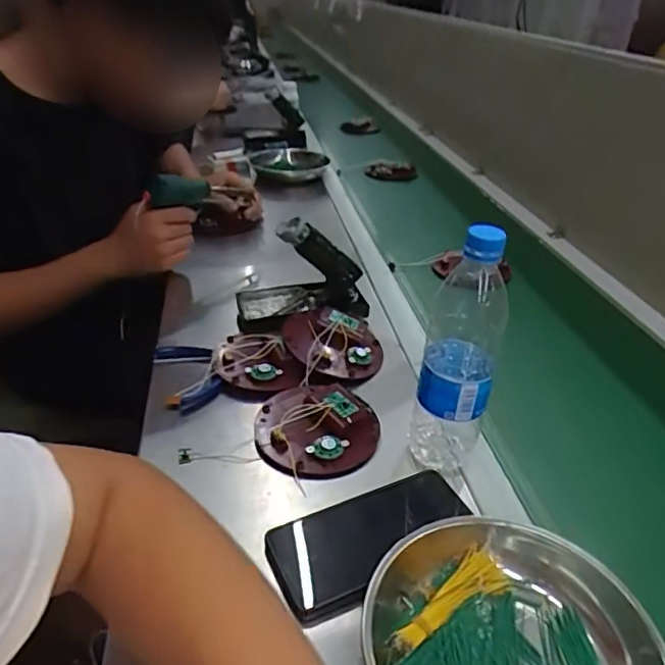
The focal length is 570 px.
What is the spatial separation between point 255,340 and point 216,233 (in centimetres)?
40.4

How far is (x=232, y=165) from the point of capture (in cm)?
130.1

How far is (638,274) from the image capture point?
1.052 meters

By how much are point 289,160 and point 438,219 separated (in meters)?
0.499

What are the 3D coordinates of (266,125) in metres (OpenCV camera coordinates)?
(-0.189, -0.595, 1.648)

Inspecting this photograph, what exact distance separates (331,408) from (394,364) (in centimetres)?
13.2

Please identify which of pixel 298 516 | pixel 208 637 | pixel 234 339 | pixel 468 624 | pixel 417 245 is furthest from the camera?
pixel 417 245

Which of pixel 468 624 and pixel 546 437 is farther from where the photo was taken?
pixel 546 437

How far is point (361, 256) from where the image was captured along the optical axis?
0.924m

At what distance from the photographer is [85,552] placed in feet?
1.013

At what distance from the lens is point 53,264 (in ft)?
2.840

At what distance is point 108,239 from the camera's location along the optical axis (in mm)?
831

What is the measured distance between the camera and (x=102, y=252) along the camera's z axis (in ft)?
2.781

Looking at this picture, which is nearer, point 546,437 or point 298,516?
point 298,516

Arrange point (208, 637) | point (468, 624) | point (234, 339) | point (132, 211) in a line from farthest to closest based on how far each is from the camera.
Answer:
point (132, 211) > point (234, 339) > point (468, 624) > point (208, 637)

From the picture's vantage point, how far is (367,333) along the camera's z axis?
2.286 feet

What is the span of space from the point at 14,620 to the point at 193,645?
80 mm

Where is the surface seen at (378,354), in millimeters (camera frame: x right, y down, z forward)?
(56, 26, 685)

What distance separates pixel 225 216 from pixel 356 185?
60.2 cm

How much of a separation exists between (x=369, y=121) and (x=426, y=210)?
0.307 meters

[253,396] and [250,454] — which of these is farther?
[253,396]

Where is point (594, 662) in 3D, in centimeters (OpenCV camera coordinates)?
(17.5, 22.0, 38.2)

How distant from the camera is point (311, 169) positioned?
49.75 inches
